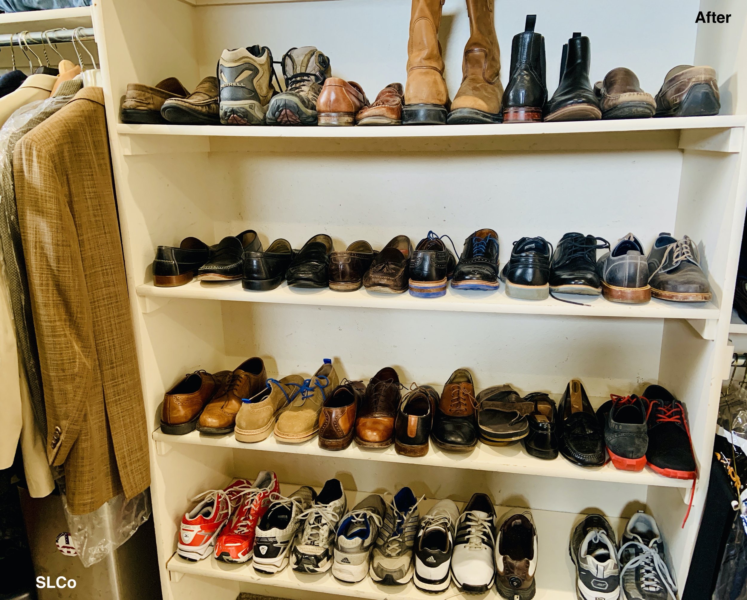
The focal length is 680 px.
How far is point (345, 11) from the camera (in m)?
1.489
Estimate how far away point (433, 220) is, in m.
1.551
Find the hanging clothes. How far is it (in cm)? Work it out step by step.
Position in the image: (81, 305)
Opposite edges: (60, 111), (102, 503)
Span in the image = √((102 − 60)² + (503 − 111)²) = 394 px
Actual span ≈ 73.4 cm
Distance from the camera = focal length × actual span / span in the image = 680 × 73.4 / 394 = 126.7 cm
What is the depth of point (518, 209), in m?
1.504
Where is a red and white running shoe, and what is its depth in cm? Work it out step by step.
Position in the image: (246, 521)
Opposite edges: (226, 562), (271, 471)
Span in the image = √((271 − 226)² + (562 − 471)²) = 102 px
Actual span ≈ 23.0 cm
Distance from the camera = focal length × actual span / span in the image = 680 × 23.0 / 102 = 153.3 cm
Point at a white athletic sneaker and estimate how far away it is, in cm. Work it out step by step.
Position in the image: (435, 547)
Opposite edges: (427, 591), (444, 500)
Span in the image = √((444 − 427)² + (591 − 500)²) = 93 px
Actual span ≈ 19.6 cm
Distance from the camera = focal length × actual span / span in the image = 680 × 19.6 / 93 = 143.3 cm
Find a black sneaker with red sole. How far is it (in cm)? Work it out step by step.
Position in the image: (668, 436)
Opposite edges: (656, 385), (678, 478)
Span in the image = √((678 − 656)² + (478 − 385)²) = 96 px
Actual span ≈ 18.3 cm
Distance from the camera = focal length × actual span / span in the image = 680 × 18.3 / 96 = 129.6 cm
